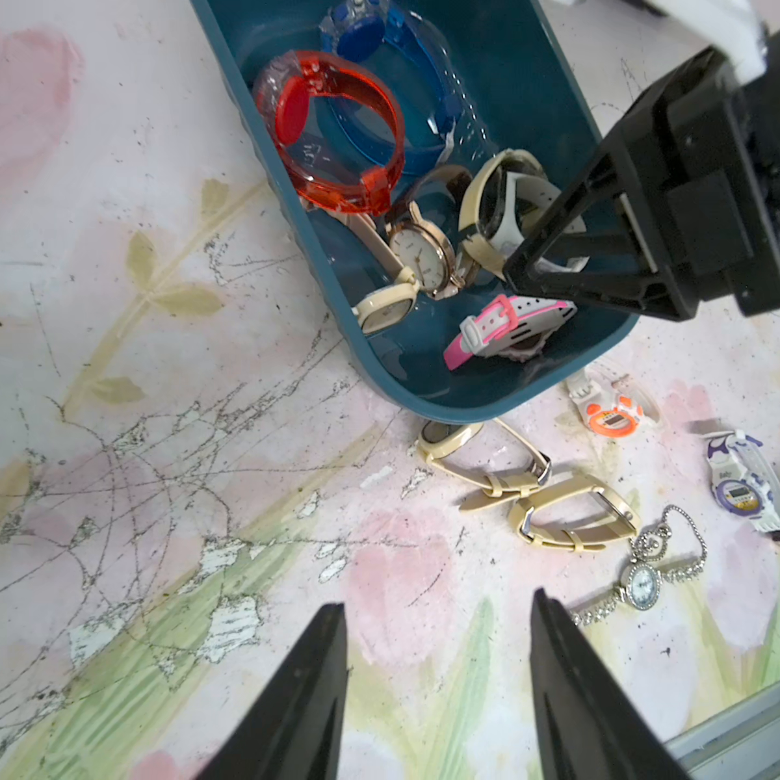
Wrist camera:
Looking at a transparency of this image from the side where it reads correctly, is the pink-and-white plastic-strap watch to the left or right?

Right

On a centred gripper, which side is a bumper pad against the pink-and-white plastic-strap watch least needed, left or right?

Left

